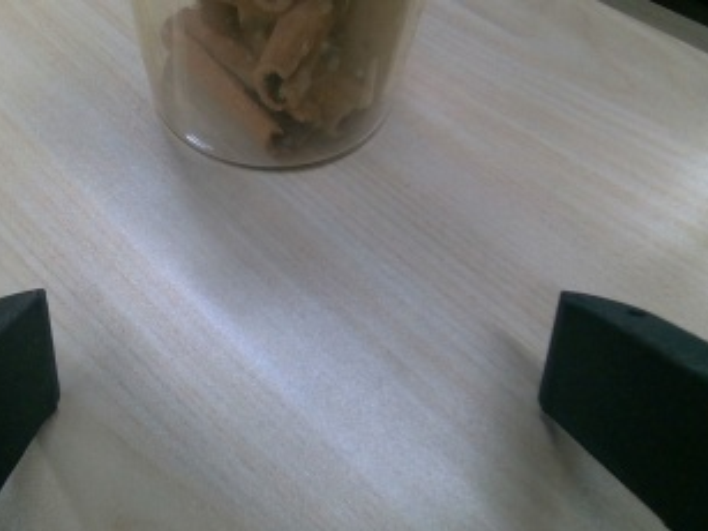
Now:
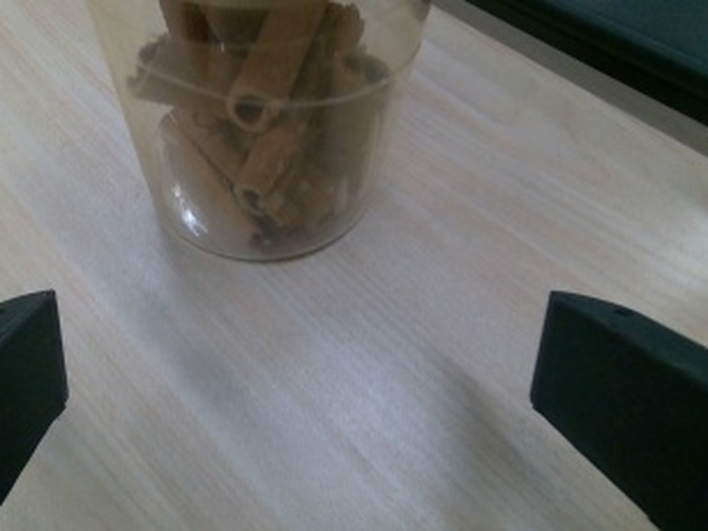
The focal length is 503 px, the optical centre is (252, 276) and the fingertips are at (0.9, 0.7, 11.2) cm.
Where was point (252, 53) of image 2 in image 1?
out of view
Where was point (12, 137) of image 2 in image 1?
out of view
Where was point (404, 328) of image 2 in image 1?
[433, 233]
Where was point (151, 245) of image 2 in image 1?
[157, 156]
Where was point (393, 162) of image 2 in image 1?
[410, 74]
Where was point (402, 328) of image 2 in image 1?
[430, 233]
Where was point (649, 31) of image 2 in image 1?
out of view
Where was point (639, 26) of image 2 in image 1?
out of view
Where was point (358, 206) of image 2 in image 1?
[380, 109]
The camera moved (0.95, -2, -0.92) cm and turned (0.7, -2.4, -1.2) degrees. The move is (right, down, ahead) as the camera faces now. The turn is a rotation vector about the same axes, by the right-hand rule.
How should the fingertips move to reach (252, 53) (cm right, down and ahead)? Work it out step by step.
Match in image 1: out of view, so can't triangulate
Estimated depth ≈ 8.4 cm
Right of the camera = (x − centre x) × depth / focal length = (252 − 252) × 8.4 / 503 = 0.0 cm
Down from the camera = (y − centre y) × depth / focal length = (53 − 276) × 8.4 / 503 = -3.7 cm
From the fingertips = (right, down, depth) − fingertips = (0.0, -3.7, 8.4) − (0.9, 0.7, 11.2) = (-0.9, -4.4, -2.8) cm
If I closed now, would that point be between the fingertips? no
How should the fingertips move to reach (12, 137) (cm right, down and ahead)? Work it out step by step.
Match in image 1: out of view, so can't triangulate
Estimated depth ≈ 15.3 cm
Right of the camera = (x − centre x) × depth / focal length = (12 − 252) × 15.3 / 503 = -7.3 cm
Down from the camera = (y − centre y) × depth / focal length = (137 − 276) × 15.3 / 503 = -4.2 cm
From the fingertips = (right, down, depth) − fingertips = (-7.3, -4.2, 15.3) − (0.9, 0.7, 11.2) = (-8.2, -4.9, 4.1) cm
If I closed now, would that point be between the fingertips? no
